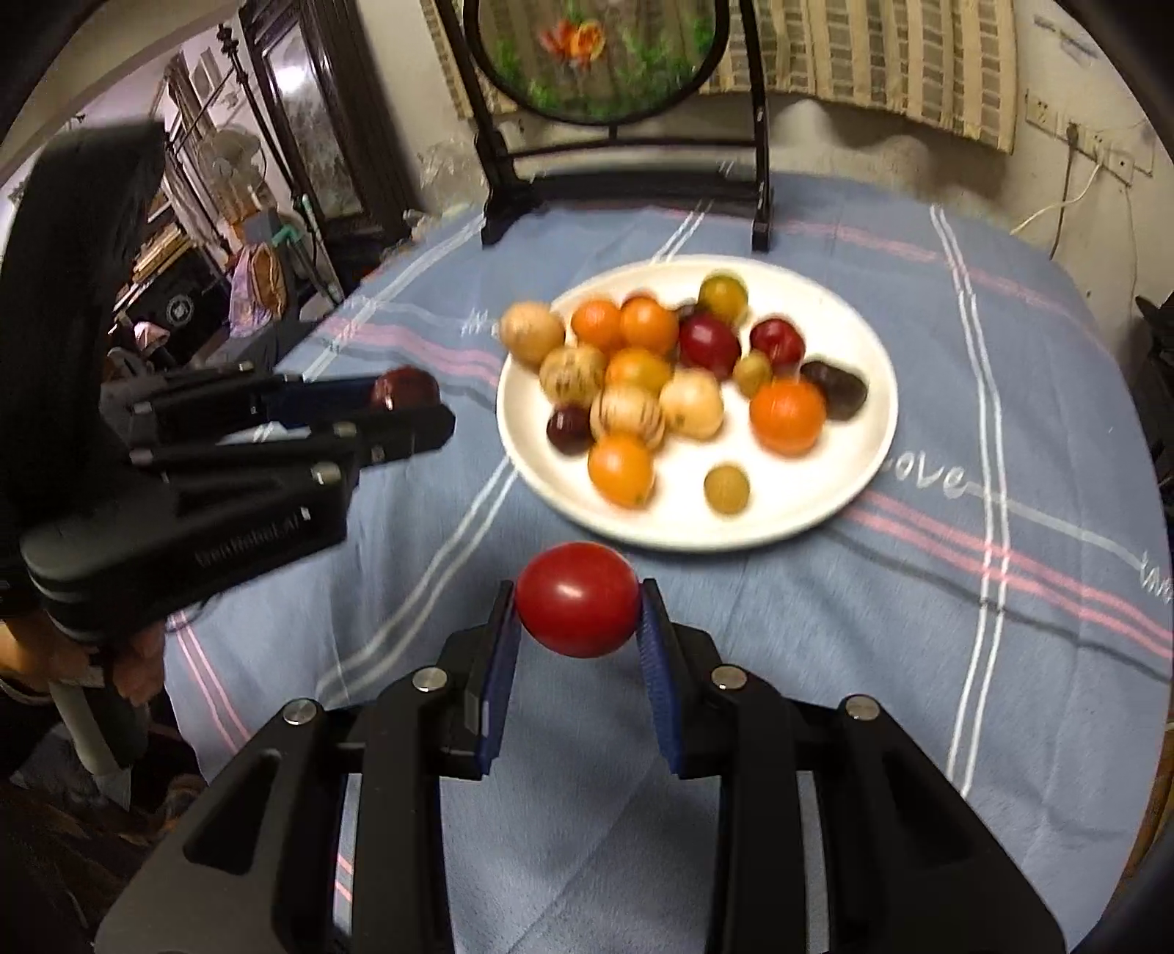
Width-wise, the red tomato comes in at 30 mm.
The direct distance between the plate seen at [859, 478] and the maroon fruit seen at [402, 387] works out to 209 mm.
